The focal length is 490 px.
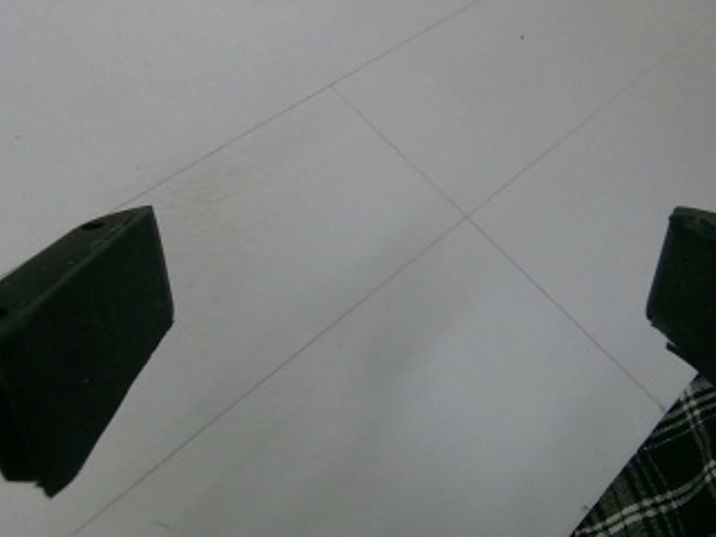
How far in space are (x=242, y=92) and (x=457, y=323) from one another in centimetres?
14.4

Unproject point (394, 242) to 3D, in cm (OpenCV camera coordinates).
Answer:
(1.6, -1.1, 20.2)

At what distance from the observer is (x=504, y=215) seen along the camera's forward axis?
21.0cm

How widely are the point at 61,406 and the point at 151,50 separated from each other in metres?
0.217

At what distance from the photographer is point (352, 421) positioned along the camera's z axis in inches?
6.76

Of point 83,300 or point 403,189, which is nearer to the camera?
point 83,300

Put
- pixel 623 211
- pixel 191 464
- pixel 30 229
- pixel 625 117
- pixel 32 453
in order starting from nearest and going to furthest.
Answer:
1. pixel 32 453
2. pixel 191 464
3. pixel 30 229
4. pixel 623 211
5. pixel 625 117

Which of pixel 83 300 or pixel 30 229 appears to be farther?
pixel 30 229

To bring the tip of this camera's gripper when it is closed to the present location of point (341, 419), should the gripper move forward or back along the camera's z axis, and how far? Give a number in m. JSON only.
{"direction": "forward", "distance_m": 0.064}

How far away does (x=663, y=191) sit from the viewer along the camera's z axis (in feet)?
0.724

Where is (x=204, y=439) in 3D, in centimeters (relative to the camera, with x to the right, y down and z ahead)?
(-5.2, 5.8, 16.6)

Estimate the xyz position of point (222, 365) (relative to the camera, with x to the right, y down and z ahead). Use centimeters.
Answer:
(-4.9, 3.5, 17.7)

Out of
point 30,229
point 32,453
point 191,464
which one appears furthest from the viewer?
point 30,229

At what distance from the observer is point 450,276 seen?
197 millimetres

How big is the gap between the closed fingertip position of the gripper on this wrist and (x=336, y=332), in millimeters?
84

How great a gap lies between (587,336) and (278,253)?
128 millimetres

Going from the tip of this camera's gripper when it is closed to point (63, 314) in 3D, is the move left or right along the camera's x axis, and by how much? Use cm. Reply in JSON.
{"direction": "left", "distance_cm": 4.9}

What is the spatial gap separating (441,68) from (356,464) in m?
0.190

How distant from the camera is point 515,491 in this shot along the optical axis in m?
0.165

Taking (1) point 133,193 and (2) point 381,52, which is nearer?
(1) point 133,193

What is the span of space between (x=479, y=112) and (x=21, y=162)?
0.665 ft

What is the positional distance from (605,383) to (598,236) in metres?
0.065

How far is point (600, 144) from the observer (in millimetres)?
230

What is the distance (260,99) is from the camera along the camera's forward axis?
0.227 m

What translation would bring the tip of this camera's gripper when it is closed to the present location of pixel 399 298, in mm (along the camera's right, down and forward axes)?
(7, 16, 84)

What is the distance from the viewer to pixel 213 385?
0.571ft

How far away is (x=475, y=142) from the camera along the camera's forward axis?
0.225 meters
